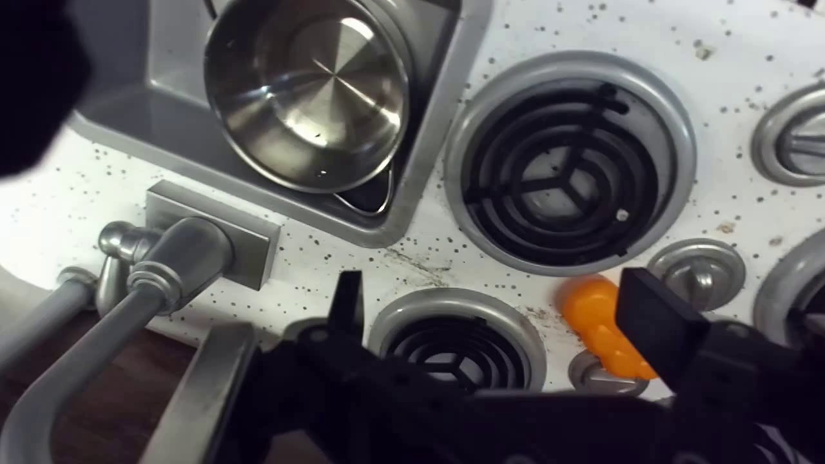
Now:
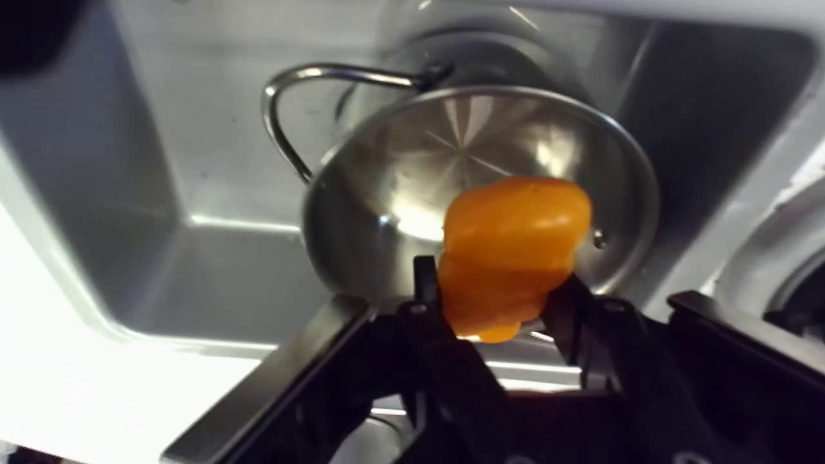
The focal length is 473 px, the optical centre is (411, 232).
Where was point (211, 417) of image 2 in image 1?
on the gripper
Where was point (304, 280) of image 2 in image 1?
[209, 134]
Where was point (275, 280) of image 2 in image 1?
[189, 128]
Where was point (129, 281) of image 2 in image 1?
[91, 90]
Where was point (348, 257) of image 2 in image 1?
[231, 91]
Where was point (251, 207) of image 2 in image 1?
[194, 83]
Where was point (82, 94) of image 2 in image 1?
out of view
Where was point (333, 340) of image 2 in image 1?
on the gripper
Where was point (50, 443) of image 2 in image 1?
out of view
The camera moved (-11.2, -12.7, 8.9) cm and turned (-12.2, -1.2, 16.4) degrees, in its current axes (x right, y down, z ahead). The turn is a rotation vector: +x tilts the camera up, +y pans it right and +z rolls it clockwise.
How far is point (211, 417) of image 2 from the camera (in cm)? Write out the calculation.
In image 1: it moves with the camera, so can't triangulate
Depth ≈ 8.4 cm
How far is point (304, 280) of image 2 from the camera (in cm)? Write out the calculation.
In image 1: (209, 134)
Lens distortion: small
Corrected for the turn = (209, 134) rotated by (12.2, 1.2, -16.4) degrees = (175, 90)
Disparity in y = 90 - 280 = -190 px
Pixels from centre = 90 - 232 = -142 px
Depth = (focal length * move down - pixels from centre * move ahead) / disparity = (473 * (-12.7) - (-142) * 8.9) / (-190) = (-6007.1 - (-1263.8)) / (-190) = -4743.3 / (-190) = 25.0 cm
